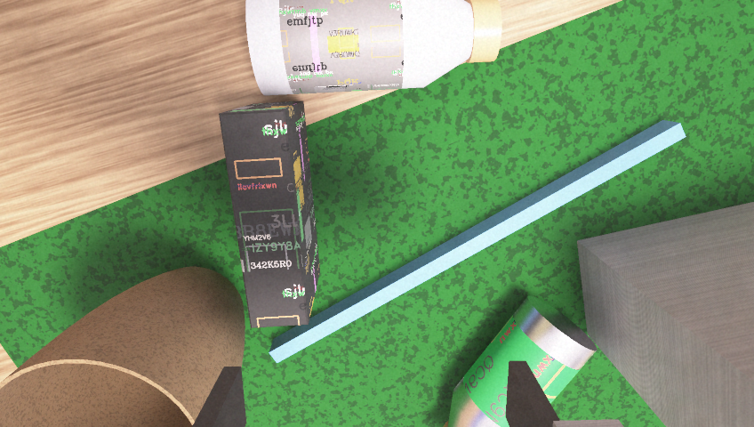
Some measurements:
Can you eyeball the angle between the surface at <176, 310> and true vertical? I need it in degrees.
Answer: 4 degrees
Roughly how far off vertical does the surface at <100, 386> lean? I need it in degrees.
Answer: 8 degrees
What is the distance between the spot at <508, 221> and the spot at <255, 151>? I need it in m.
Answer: 0.151 meters
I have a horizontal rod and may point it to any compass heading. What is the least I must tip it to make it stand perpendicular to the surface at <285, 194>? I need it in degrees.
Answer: 90 degrees
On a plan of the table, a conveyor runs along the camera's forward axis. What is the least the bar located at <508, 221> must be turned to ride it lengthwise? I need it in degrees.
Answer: 64 degrees
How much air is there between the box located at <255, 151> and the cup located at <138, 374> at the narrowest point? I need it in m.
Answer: 0.014 meters
